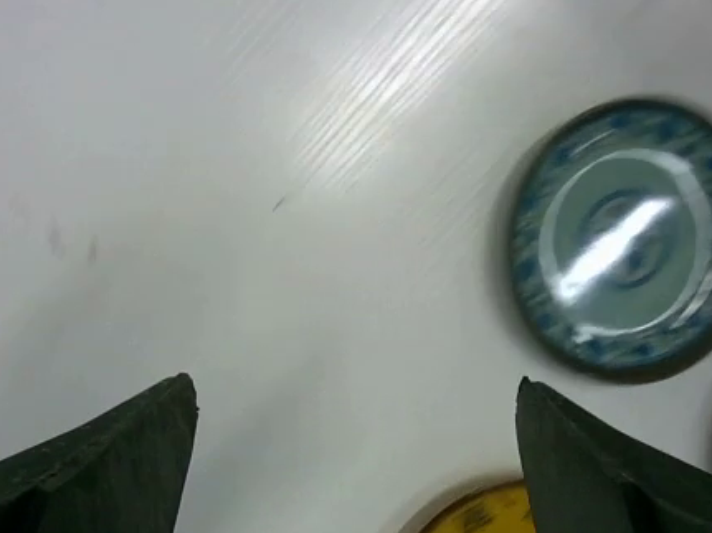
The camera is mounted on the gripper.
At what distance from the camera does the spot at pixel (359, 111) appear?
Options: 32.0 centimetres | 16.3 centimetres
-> 32.0 centimetres
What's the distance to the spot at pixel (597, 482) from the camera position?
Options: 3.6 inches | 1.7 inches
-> 3.6 inches
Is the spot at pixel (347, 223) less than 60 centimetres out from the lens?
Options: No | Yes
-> Yes
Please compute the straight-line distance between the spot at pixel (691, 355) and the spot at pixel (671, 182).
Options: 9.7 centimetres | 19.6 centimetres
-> 9.7 centimetres
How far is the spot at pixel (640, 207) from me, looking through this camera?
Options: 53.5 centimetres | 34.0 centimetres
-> 34.0 centimetres
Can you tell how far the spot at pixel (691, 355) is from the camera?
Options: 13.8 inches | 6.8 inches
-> 13.8 inches
